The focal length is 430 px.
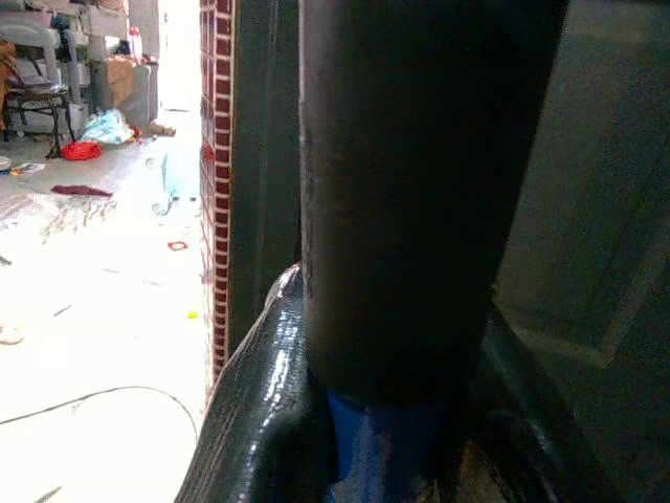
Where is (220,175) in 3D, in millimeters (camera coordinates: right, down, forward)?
(-135, -83, 497)

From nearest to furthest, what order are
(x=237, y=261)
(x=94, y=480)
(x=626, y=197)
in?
(x=626, y=197)
(x=237, y=261)
(x=94, y=480)

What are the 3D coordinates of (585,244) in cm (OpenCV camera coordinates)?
(27.9, -0.2, 47.1)

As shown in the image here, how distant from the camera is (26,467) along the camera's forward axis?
0.920 metres

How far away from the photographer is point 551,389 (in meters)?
0.061

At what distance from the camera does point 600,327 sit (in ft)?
1.634

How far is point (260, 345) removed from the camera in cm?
6.5

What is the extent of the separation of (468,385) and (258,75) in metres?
0.461

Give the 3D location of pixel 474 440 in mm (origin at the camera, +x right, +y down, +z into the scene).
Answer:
(19, 26, 57)

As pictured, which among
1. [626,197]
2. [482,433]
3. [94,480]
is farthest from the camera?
[94,480]

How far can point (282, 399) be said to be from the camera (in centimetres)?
5.7

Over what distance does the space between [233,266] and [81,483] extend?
71.9cm

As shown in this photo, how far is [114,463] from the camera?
0.947 m

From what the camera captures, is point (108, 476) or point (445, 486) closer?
point (445, 486)

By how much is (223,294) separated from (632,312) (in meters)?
0.499

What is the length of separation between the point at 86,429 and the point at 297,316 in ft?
3.925

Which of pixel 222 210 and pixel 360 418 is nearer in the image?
pixel 360 418

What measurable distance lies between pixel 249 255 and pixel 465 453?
0.511 metres

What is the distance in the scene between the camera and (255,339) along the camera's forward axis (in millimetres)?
67

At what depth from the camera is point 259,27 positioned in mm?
442

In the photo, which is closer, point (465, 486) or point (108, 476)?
point (465, 486)

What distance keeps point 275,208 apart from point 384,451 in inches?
18.80

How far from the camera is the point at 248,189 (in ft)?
1.670
